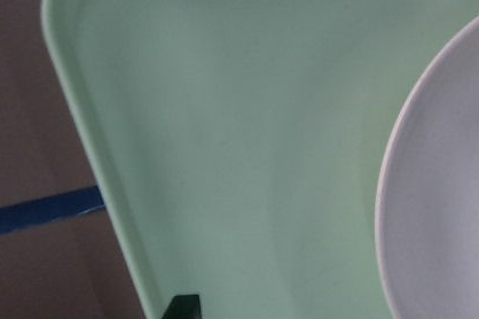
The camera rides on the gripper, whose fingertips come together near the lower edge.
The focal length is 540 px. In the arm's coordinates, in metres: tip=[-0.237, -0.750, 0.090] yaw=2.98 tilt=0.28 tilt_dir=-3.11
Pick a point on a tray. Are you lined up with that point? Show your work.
Tray: pixel (240, 53)
Going straight down, the gripper lands at: (288, 248)
Offset right in the image ≈ -0.017 m
Offset up in the image ≈ 0.082 m
Image right, in the arm's axes = (cos(yaw), sin(yaw)) = (cos(2.98), sin(2.98)) = (-0.987, 0.161)
Image up, in the arm's axes = (-sin(yaw), cos(yaw)) = (-0.161, -0.987)
Move = offset right · image right + offset up · image up = -0.017 · (-0.987, 0.161) + 0.082 · (-0.161, -0.987) = (0.004, -0.084) m
New position = tip + move = (-0.237, -0.750) + (0.004, -0.084) = (-0.233, -0.834) m
Distance to move = √(0.004² + (-0.084)²) = 0.084 m
Lined up (within 0.02 m)? 0.084 ≥ 0.02, so no
